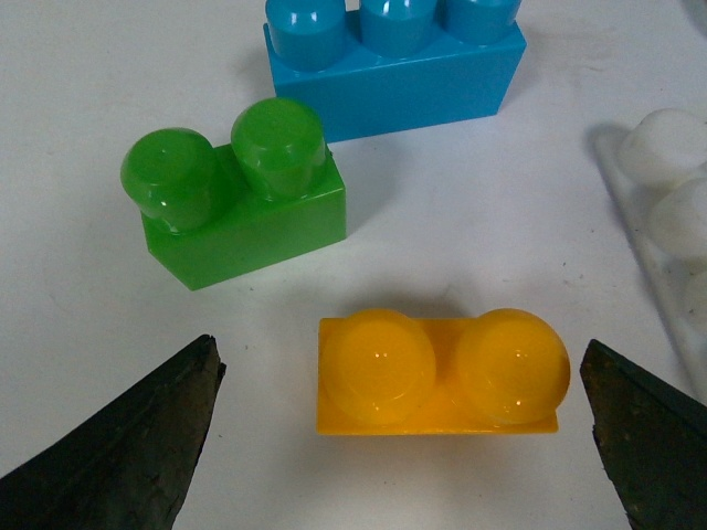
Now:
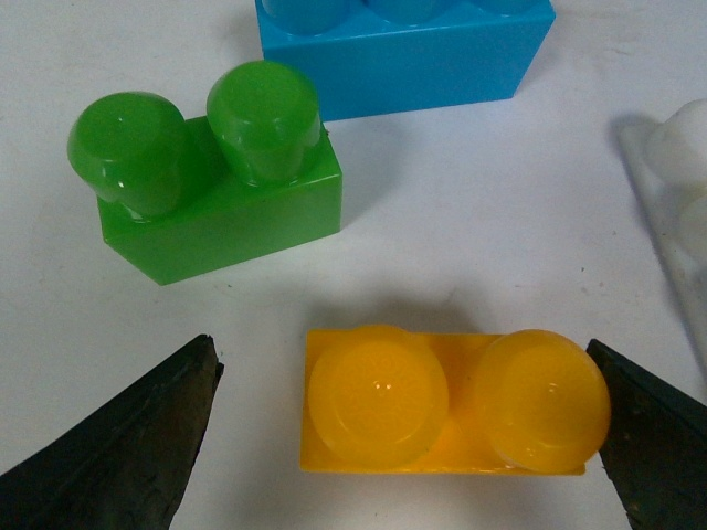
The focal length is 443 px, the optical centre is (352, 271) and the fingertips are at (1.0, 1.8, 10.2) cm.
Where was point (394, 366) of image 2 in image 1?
[390, 339]
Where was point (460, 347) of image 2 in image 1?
[448, 328]
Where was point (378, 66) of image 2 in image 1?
[374, 94]
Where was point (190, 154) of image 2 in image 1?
[218, 176]
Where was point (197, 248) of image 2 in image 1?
[224, 257]
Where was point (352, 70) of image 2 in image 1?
[352, 98]
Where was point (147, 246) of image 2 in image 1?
[182, 256]
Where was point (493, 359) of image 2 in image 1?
[472, 333]
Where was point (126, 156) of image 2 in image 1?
[168, 180]
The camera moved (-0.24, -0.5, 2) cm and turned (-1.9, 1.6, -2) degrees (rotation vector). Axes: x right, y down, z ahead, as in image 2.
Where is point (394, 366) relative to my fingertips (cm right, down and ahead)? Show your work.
In image 1: (390, 339)
Lens distortion: small
With the camera's turn undone = (390, 339) rotated by (1.9, -1.6, 2) degrees = (375, 325)
Shift in y = 325 − 366 = -41 px
Pixels from centre = 325 − 271 = 54 px
Depth = (focal length × move down − pixels from centre × move ahead) / shift = (443 × (-0.5) − 54 × 2) / (-41) = (-221.5 − 108) / (-41) = -329.5 / (-41) = 8.0 cm
Right of the camera = (x − centre x) × depth / focal length = (394 − 352) × 8.0 / 443 = 0.8 cm
Down from the camera = (y − centre y) × depth / focal length = (366 − 271) × 8.0 / 443 = 1.7 cm
Offset = (right, down, depth) − fingertips = (0.8, 1.7, 8.0) − (1.0, 1.8, 10.2) = (-0.2, -0.1, -2.2) cm
Would the fingertips close on that exact spot? maybe
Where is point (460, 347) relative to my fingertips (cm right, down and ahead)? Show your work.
In image 1: (448, 328)
Lens distortion: small
With the camera's turn undone = (448, 328) rotated by (1.9, -1.6, 2) degrees = (433, 316)
Shift in y = 316 − 347 = -31 px
Pixels from centre = 316 − 271 = 45 px
Depth = (focal length × move down − pixels from centre × move ahead) / shift = (443 × (-0.5) − 45 × 2) / (-31) = (-221.5 − 90) / (-31) = -311.5 / (-31) = 10.0 cm
Right of the camera = (x − centre x) × depth / focal length = (460 − 352) × 10.0 / 443 = 2.4 cm
Down from the camera = (y − centre y) × depth / focal length = (347 − 271) × 10.0 / 443 = 1.7 cm
Offset = (right, down, depth) − fingertips = (2.4, 1.7, 10.0) − (1.0, 1.8, 10.2) = (1.4, -0.1, -0.2) cm
Would the fingertips close on that exact spot? yes
